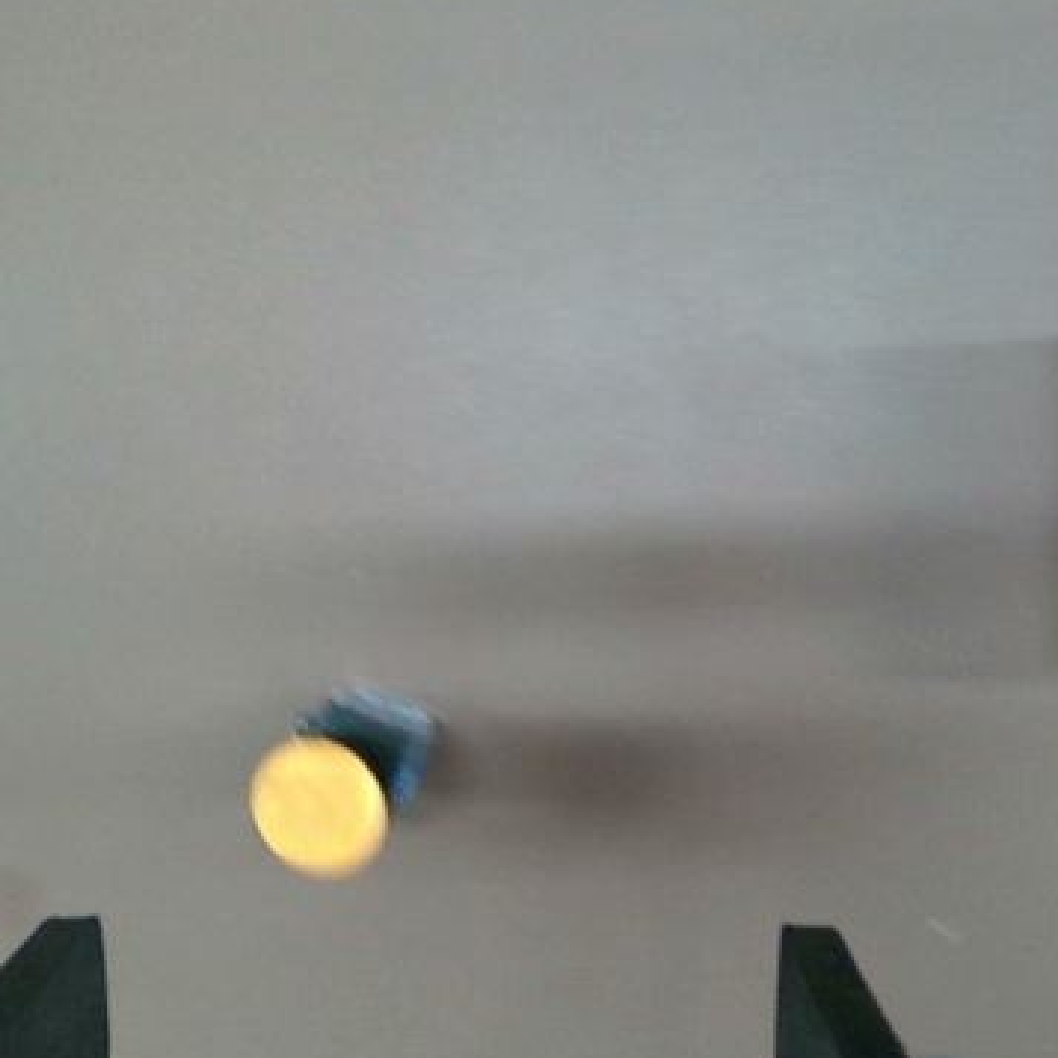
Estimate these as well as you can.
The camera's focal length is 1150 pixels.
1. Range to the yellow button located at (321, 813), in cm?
32.9
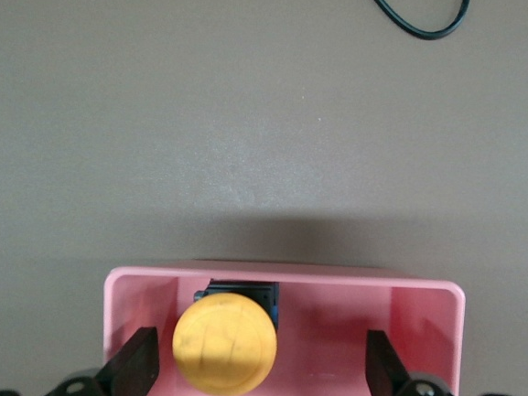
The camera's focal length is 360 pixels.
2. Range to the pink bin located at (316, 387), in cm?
20.9
